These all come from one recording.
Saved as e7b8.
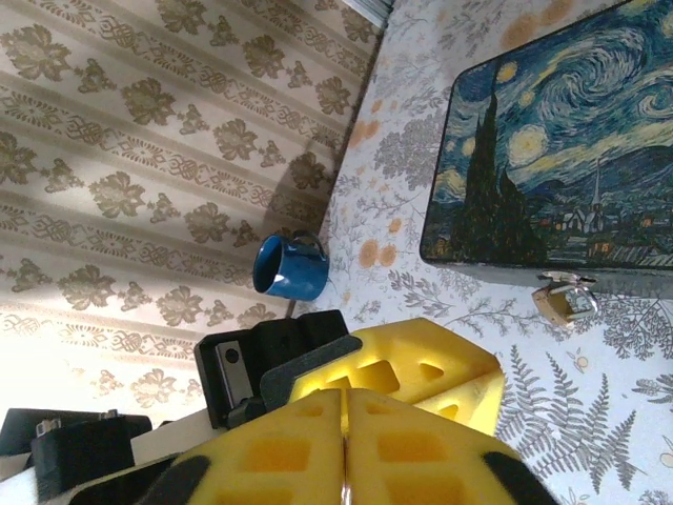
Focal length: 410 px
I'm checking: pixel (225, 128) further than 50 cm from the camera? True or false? True.
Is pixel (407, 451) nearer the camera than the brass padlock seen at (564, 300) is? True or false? True.
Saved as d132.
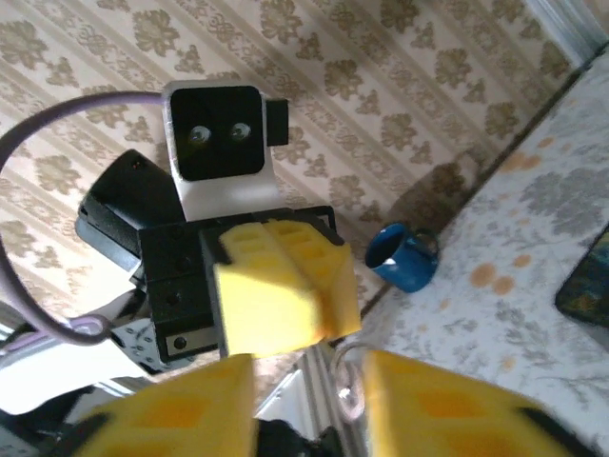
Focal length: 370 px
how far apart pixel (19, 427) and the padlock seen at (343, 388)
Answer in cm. About 41.7 cm.
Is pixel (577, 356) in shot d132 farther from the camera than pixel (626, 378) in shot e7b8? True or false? True.
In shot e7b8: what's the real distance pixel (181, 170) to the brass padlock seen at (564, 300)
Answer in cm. About 54.8 cm.
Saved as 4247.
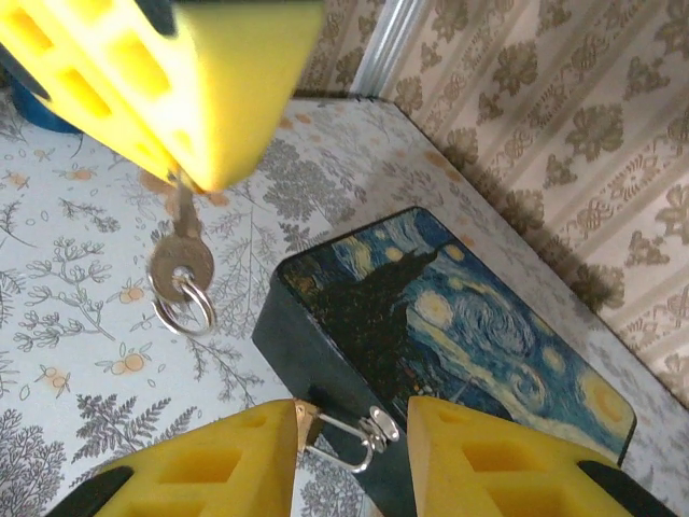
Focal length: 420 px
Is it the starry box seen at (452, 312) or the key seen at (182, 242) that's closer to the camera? The key.
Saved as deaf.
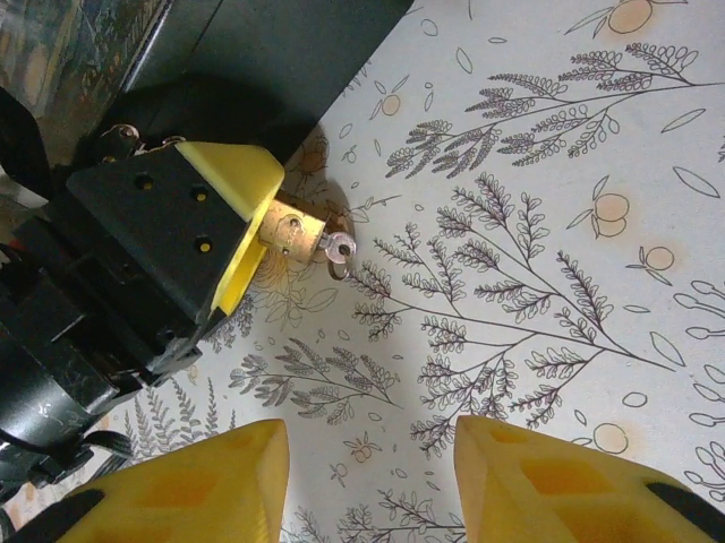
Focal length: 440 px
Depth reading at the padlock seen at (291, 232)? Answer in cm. About 18.2 cm.
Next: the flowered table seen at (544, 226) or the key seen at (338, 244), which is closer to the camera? The flowered table.
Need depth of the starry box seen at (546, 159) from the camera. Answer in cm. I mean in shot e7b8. About 27.5 cm.
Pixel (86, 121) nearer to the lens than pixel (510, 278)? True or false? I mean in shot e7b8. False.
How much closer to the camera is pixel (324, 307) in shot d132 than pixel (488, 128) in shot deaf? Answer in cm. 5.3 cm.
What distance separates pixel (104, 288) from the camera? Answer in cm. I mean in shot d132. About 67.5 cm.
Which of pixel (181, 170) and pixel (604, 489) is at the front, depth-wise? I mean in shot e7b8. Pixel (604, 489).
